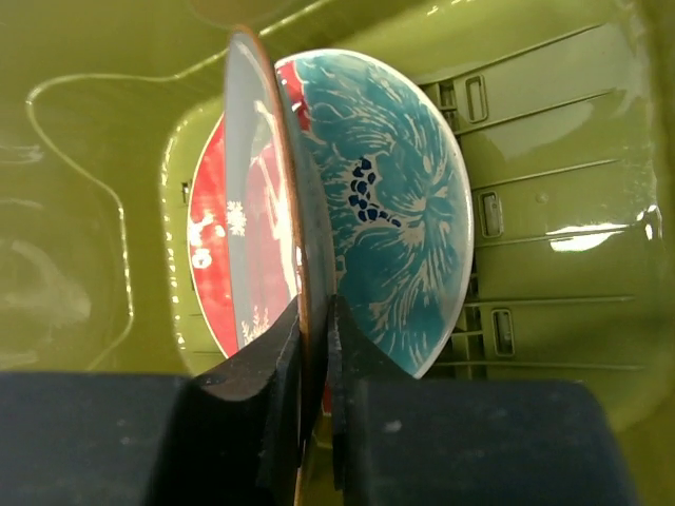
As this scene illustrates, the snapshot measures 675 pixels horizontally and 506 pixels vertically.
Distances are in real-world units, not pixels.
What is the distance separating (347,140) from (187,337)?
0.232 meters

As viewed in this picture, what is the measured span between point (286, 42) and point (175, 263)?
202 millimetres

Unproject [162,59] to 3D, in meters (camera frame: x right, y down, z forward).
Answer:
(-0.116, -0.132, 0.270)

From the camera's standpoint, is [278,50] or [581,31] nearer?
[581,31]

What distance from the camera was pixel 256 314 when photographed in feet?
0.686

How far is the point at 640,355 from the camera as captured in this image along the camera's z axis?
0.186 metres

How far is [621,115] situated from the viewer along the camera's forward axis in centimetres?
18.6

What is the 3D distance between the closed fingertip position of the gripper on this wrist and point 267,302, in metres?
0.059

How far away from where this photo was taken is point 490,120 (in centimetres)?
21.9

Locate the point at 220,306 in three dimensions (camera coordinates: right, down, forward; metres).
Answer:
(-0.083, 0.033, 0.295)

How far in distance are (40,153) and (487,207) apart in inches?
11.67

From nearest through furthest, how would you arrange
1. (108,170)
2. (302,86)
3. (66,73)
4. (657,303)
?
(657,303), (302,86), (66,73), (108,170)

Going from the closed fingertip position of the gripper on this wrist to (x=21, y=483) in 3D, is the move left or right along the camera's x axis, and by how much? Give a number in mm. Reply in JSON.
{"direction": "left", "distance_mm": 16}

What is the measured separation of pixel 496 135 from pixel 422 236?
7.2 cm

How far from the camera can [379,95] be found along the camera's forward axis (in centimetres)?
20.6

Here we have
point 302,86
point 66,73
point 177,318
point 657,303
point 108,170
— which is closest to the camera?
point 657,303

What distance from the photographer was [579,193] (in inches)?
7.77

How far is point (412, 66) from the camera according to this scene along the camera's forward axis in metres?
0.241

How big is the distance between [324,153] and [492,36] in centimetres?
10.8

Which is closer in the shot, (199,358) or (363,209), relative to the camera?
(363,209)

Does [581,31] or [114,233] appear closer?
[581,31]

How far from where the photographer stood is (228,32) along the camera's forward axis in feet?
0.816

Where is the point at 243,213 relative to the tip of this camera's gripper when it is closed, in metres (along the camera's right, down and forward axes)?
(-0.043, -0.040, 0.065)

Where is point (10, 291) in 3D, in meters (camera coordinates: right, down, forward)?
(-0.214, 0.021, 0.267)

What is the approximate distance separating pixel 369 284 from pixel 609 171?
0.124 m

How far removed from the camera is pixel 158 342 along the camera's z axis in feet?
1.124

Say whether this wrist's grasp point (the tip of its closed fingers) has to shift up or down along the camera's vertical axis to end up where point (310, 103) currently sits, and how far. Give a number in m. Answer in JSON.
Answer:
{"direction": "up", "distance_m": 0.101}
